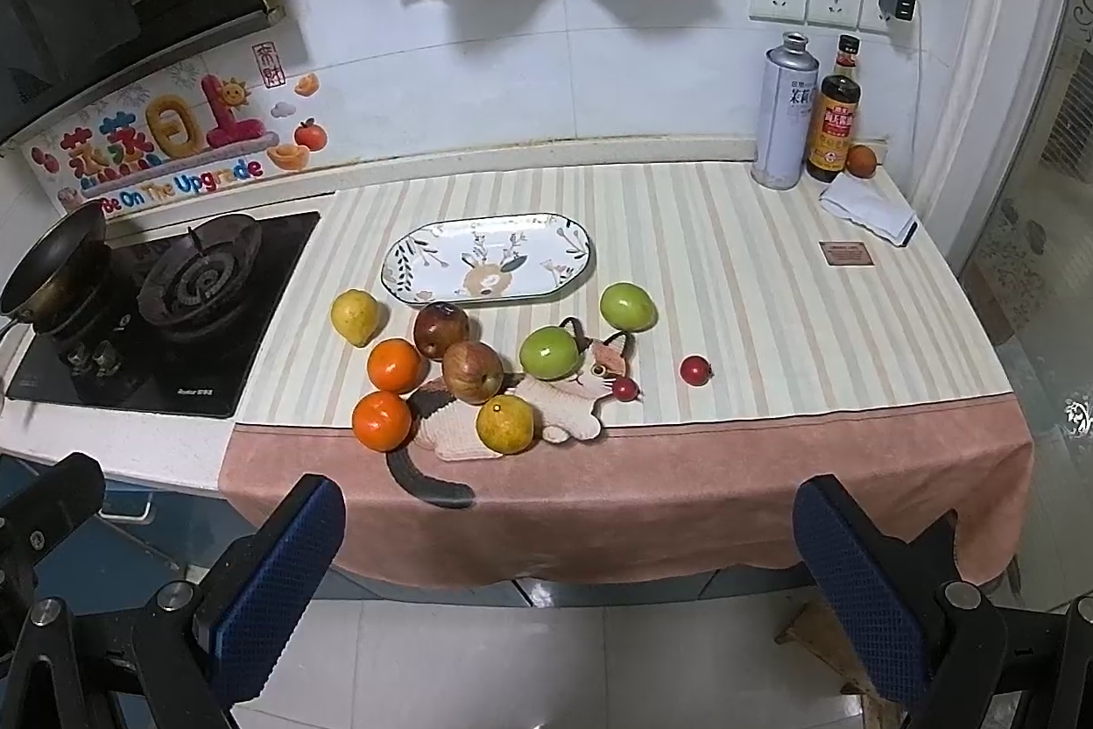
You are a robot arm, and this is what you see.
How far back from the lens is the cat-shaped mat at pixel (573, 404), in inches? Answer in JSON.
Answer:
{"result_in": 23.0}
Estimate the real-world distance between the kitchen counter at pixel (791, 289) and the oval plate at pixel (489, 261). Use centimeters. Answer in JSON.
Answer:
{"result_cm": 40.7}
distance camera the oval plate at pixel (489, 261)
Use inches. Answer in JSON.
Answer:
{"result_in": 28.9}
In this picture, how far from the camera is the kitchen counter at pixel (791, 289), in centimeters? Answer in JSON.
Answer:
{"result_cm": 66.7}
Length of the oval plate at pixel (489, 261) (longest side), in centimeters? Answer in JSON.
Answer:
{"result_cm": 29.1}
